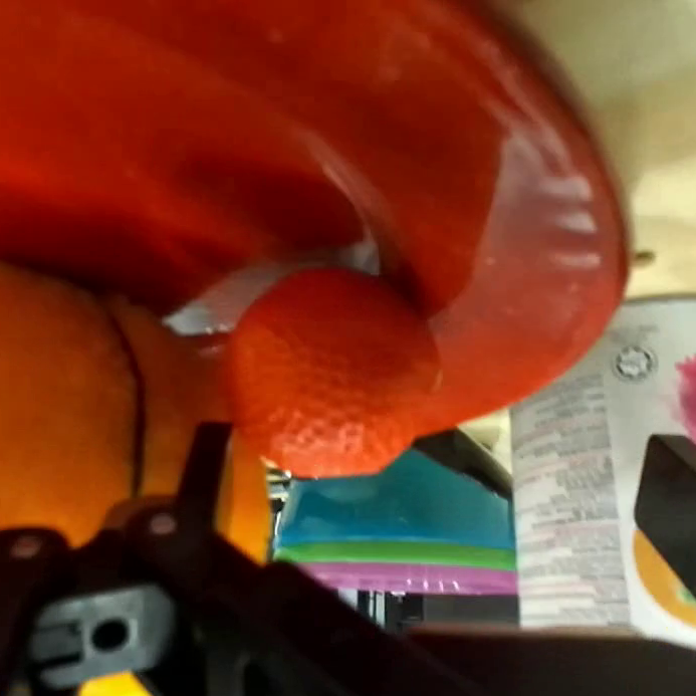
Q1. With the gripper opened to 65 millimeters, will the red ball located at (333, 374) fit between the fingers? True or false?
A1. true

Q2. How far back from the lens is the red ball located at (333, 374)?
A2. approx. 13.4 centimeters

